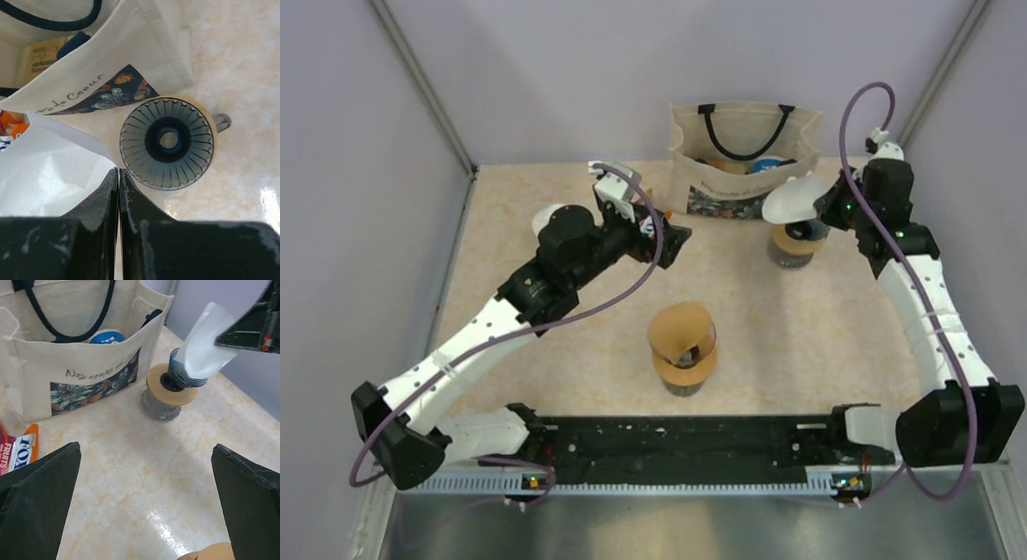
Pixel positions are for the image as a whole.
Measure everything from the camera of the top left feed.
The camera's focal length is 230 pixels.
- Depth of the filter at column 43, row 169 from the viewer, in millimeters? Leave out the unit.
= 167
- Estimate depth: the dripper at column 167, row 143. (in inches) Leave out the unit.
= 12
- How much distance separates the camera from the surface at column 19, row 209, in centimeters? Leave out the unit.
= 17
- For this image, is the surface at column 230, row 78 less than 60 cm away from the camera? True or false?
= true
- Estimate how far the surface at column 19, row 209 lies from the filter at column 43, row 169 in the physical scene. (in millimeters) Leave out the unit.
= 37
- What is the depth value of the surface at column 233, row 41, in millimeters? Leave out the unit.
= 397
